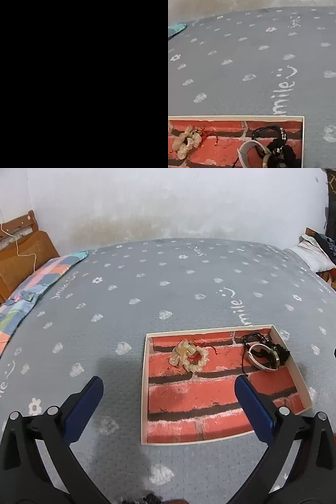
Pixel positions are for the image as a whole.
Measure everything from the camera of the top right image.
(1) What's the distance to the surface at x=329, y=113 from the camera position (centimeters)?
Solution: 35.6
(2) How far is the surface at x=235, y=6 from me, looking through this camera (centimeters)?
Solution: 135.7
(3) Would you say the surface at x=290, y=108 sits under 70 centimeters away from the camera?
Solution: Yes
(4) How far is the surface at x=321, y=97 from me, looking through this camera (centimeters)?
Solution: 40.3
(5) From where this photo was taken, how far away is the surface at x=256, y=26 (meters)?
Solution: 0.955
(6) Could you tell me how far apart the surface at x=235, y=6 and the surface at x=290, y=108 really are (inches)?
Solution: 46.4
